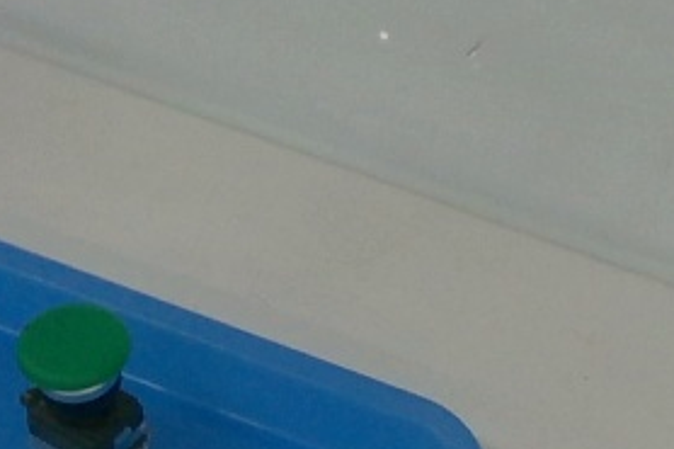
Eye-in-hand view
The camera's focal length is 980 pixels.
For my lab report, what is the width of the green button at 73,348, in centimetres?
3.6 centimetres.
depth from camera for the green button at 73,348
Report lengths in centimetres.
32.8 centimetres.
